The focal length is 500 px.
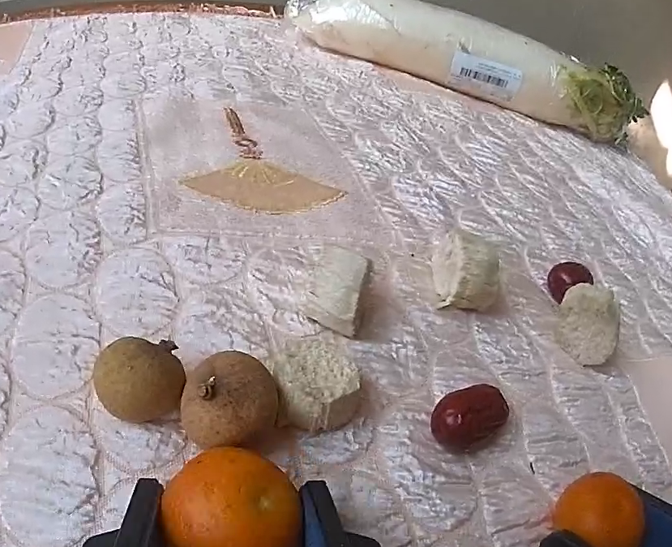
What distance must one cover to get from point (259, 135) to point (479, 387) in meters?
0.179

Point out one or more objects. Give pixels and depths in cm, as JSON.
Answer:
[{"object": "large orange", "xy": [232, 530], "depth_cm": 9.1}, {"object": "wrapped white radish", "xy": [447, 59], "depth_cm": 37.8}]

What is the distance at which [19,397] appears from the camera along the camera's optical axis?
12.3 centimetres

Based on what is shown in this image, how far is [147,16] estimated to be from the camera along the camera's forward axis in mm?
404

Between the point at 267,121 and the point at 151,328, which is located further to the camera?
the point at 267,121

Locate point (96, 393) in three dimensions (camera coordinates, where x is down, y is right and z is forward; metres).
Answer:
(0.031, -0.065, 0.122)

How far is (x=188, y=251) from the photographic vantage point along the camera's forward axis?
0.186 meters

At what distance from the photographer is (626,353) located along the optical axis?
0.716 ft

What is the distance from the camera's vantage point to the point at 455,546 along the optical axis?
12.7 centimetres

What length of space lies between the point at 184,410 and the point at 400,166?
0.652 feet

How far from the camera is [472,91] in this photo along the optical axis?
0.400 metres

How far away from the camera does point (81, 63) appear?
30.8cm

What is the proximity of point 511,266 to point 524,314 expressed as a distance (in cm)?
3.3

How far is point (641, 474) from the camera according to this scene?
0.548ft

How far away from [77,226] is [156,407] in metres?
0.098

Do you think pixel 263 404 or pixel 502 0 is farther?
pixel 502 0

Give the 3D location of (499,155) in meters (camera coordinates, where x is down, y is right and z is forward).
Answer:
(-0.086, 0.117, 0.334)

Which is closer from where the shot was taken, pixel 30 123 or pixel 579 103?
pixel 30 123
